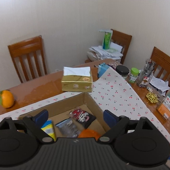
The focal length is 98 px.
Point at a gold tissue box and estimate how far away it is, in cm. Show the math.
Location: (77, 81)
Endpoints: (61, 79), (92, 79)
Apparent size = 92 - 61 = 31 px
Actual size ≈ 13.1 cm
Distance = focal length · actual size / apparent size = 98 · 13.1 / 31 = 41.4 cm
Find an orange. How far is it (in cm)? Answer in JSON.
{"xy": [6, 99], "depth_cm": 33.7}
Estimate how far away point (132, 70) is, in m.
0.44
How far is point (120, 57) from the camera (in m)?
1.04
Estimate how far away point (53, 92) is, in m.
0.45
